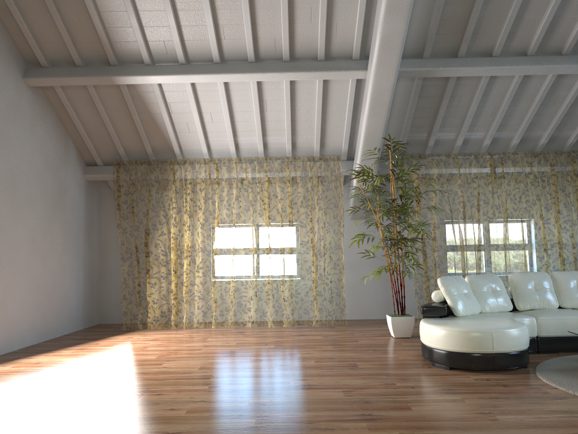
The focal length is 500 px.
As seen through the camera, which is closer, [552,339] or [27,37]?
[552,339]

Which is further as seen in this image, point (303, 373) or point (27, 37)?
point (27, 37)

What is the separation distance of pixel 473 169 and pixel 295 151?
6503 mm

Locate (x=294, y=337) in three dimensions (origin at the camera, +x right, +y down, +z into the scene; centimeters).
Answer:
(7, 155, 646)

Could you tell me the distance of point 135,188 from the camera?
56.5 ft

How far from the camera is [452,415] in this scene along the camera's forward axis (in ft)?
10.2

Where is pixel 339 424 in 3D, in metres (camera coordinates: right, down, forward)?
(0.30, 1.23, 2.98)

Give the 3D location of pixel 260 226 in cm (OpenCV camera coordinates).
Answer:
(-84, 28, 1479)

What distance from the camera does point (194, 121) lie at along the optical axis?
7.16 metres

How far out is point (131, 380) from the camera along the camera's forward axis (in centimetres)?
420

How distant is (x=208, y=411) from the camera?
130 inches

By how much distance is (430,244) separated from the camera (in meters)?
12.9

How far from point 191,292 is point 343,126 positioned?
10.1 m

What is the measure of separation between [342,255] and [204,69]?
8191 millimetres

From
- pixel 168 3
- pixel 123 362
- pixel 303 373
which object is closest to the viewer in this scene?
pixel 303 373

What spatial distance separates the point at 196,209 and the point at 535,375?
13.2m

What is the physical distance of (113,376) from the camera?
4.39 meters

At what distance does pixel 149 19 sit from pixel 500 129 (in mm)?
5087

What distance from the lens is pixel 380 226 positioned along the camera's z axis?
6620 mm

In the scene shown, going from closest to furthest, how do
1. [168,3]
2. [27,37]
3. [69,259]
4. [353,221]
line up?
[168,3] → [27,37] → [69,259] → [353,221]

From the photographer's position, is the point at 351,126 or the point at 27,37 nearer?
the point at 27,37

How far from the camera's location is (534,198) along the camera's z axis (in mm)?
11380

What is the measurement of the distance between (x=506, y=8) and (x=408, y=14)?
56.1 inches
